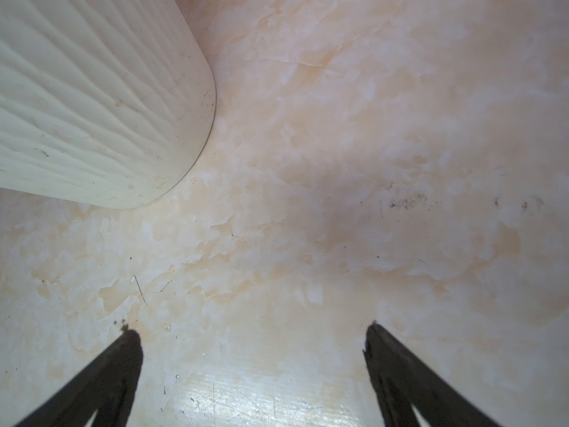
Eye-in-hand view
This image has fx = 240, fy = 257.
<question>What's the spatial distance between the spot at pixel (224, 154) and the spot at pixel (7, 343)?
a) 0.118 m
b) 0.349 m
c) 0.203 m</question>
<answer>b)</answer>
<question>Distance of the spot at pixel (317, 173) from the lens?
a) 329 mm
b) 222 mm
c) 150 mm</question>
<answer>b)</answer>
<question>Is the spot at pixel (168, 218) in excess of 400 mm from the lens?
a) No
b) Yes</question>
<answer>a)</answer>
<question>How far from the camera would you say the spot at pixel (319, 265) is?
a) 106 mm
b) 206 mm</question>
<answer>b)</answer>
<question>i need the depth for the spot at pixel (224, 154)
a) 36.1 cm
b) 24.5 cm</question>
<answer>b)</answer>
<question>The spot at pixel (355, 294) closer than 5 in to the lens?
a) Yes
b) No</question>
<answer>b)</answer>
